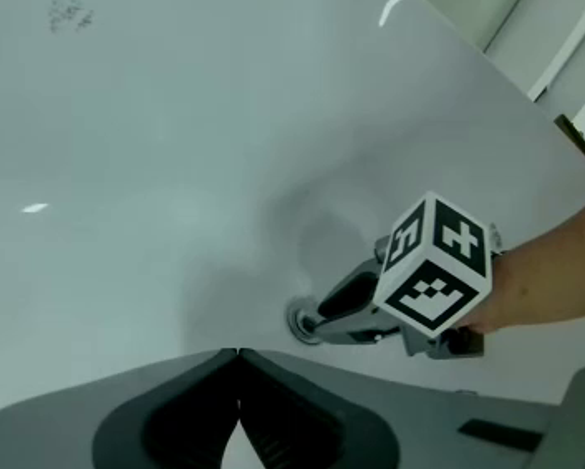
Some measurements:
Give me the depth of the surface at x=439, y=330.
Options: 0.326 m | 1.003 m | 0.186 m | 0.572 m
0.186 m
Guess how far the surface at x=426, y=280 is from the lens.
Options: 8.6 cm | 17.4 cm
17.4 cm
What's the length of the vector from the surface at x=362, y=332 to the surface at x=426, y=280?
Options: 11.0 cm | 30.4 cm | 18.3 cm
11.0 cm
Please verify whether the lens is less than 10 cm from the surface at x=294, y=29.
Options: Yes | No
No
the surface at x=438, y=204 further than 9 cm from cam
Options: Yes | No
Yes
